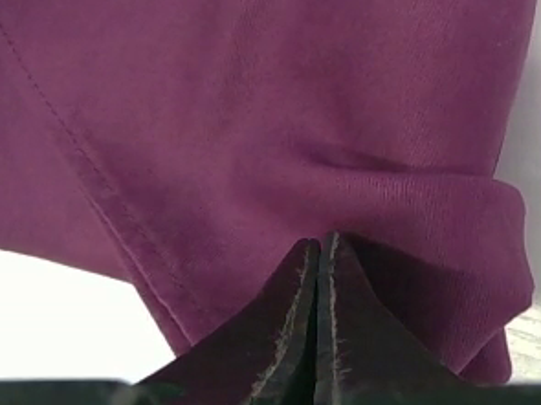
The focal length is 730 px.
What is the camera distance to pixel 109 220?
21.1cm

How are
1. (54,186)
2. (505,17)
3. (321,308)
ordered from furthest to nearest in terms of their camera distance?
(54,186) > (505,17) > (321,308)

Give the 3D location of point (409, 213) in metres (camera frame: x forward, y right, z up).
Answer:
(0.146, 0.028, -0.002)

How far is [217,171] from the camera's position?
0.189m

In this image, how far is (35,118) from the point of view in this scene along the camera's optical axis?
231 mm

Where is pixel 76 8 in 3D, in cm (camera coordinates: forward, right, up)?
(21.7, -5.7, 5.7)

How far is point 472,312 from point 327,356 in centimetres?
6.3

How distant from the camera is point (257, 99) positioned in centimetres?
17.9

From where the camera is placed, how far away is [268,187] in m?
0.175

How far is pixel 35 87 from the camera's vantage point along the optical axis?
0.227 m

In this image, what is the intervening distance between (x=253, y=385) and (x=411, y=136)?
0.275 feet

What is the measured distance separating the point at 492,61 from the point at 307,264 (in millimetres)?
57

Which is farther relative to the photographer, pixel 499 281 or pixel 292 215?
pixel 292 215

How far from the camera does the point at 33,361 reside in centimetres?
29.6

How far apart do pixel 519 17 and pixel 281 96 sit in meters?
0.060

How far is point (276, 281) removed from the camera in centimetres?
11.8

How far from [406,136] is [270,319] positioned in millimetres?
64

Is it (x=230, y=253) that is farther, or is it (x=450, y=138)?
(x=230, y=253)

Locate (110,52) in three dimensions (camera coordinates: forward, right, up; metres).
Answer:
(0.210, -0.045, 0.043)

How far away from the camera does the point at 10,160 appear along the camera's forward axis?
246 millimetres

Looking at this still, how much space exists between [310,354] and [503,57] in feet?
0.257

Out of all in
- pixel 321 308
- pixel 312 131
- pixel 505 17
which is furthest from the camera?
pixel 312 131

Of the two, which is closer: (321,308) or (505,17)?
(321,308)
